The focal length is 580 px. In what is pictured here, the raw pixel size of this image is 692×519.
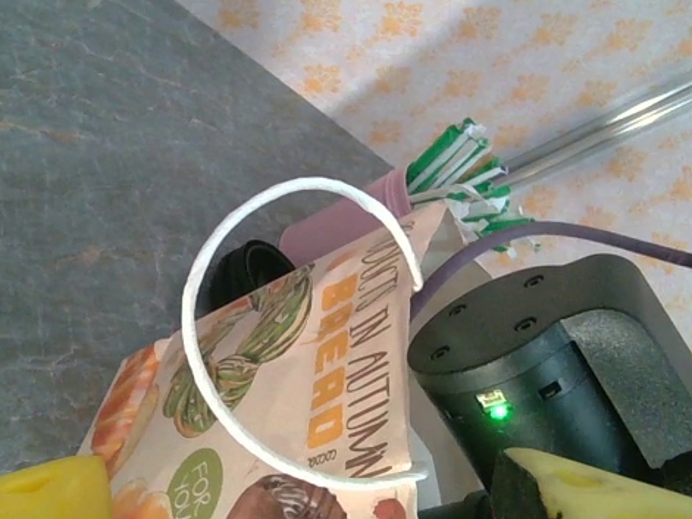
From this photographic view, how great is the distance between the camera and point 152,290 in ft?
1.473

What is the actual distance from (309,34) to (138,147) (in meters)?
0.289

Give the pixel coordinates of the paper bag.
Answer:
(271, 502)

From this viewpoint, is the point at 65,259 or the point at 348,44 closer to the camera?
the point at 65,259

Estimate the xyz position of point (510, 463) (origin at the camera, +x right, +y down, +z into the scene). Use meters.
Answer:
(0.024, 0.030, 0.088)

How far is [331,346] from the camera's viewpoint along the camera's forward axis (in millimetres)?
253

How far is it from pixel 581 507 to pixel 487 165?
1.753 ft

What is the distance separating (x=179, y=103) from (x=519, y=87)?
1.535ft

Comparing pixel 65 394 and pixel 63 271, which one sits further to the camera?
pixel 63 271

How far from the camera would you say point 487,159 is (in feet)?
1.913

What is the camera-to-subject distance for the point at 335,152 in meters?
0.781

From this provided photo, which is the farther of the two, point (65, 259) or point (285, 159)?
point (285, 159)

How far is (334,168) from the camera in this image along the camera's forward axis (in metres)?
0.761

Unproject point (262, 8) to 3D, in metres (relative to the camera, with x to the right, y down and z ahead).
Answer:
(-0.095, -0.282, 0.644)

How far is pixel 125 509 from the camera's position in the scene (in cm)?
27.1

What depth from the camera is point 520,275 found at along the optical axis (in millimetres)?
192

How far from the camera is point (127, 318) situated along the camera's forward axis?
420 millimetres

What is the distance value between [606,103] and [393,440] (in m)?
0.790
